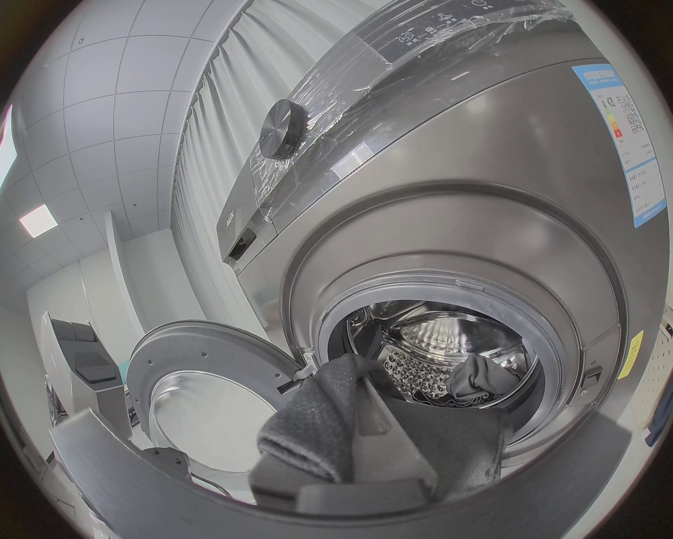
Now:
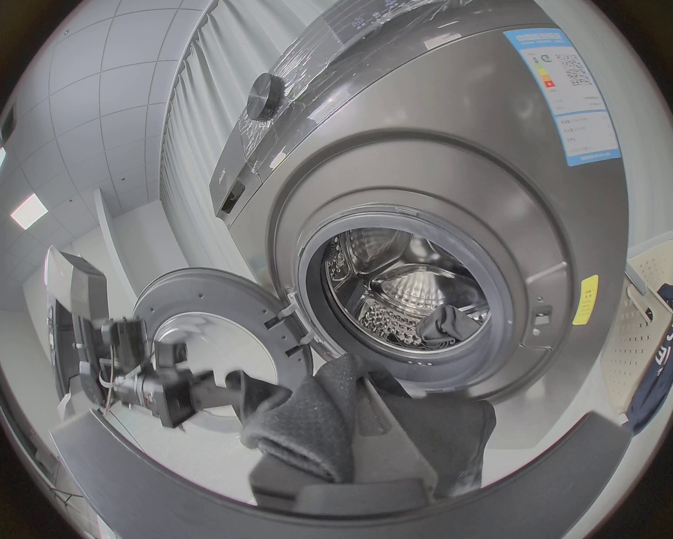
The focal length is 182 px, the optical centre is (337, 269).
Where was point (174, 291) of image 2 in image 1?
[175, 346]
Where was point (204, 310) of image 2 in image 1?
[207, 369]
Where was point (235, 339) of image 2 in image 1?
[243, 402]
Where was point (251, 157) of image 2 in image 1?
[265, 202]
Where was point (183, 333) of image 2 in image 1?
[183, 392]
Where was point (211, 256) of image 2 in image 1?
[218, 291]
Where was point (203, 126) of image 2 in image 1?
[214, 162]
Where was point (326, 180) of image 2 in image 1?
[361, 237]
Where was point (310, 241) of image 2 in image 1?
[336, 306]
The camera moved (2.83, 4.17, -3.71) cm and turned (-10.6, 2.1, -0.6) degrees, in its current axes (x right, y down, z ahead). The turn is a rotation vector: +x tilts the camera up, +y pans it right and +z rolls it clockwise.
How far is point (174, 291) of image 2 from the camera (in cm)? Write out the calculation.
In image 1: (175, 346)
Lens distortion: too large to triangulate
Depth ≈ 28.1 cm
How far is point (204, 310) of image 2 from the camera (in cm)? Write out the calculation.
In image 1: (207, 369)
Lens distortion: too large to triangulate
Depth ≈ 30.3 cm
